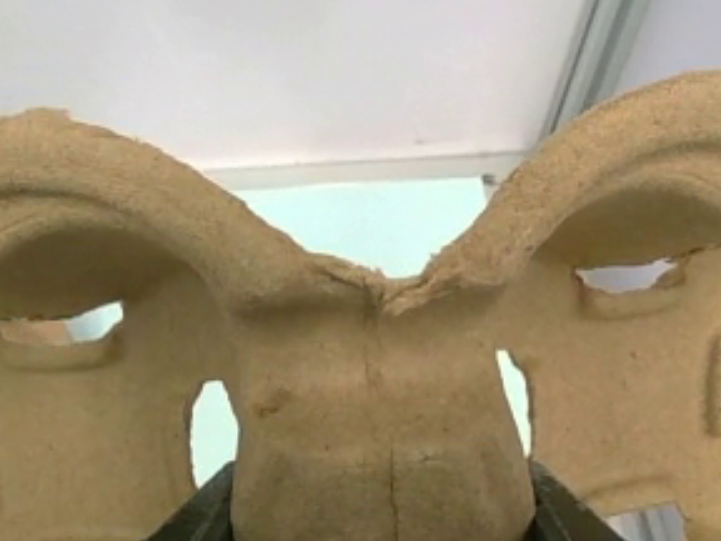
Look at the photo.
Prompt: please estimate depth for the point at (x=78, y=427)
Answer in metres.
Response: 0.154 m

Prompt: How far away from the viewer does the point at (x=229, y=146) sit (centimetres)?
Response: 74.6 cm

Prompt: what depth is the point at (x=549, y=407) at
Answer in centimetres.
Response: 15.5 cm

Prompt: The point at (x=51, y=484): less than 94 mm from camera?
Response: no

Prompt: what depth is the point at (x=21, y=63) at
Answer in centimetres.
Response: 65.9 cm

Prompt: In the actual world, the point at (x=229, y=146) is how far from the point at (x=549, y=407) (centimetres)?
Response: 61.5 cm

